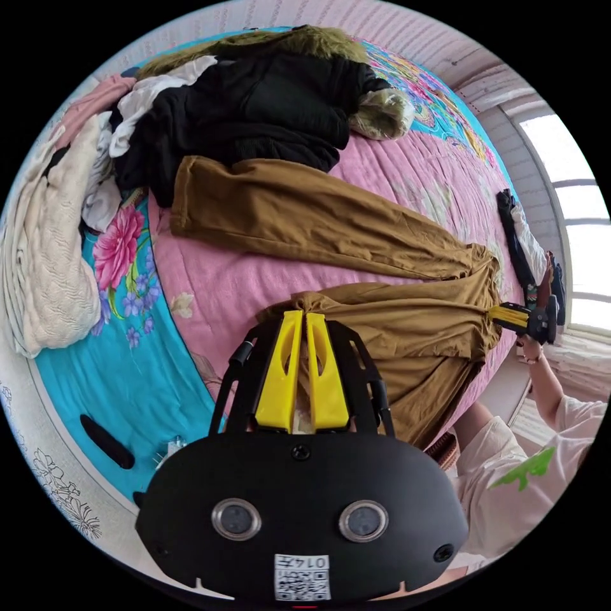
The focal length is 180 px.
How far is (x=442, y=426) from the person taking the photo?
1.003ft

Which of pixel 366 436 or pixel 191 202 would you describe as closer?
pixel 366 436

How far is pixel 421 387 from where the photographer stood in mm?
278

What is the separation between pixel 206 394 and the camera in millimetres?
209

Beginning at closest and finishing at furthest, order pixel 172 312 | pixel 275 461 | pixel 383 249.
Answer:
pixel 275 461 → pixel 172 312 → pixel 383 249

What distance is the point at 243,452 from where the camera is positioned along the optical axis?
44 mm

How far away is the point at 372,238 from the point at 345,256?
2.20 inches

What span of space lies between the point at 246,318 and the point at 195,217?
5.32 inches

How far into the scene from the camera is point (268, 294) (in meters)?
0.213

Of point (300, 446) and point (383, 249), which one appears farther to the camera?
point (383, 249)

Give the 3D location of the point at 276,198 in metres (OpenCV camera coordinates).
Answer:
(-0.033, -0.122, 0.171)

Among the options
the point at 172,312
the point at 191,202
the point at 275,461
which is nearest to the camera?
the point at 275,461

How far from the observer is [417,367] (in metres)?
0.275

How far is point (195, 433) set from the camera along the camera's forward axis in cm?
20.9

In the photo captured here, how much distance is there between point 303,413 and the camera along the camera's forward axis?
244 millimetres

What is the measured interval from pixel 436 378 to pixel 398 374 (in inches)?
4.17

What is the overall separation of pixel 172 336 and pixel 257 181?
0.685 feet

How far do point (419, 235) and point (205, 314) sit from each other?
0.345 m

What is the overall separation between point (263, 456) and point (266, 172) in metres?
0.214

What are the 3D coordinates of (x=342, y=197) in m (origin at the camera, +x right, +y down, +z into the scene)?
(0.043, -0.137, 0.187)

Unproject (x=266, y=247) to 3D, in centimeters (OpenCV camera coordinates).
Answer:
(-4.5, -7.1, 19.1)

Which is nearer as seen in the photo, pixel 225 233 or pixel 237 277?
pixel 225 233

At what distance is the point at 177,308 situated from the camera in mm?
190
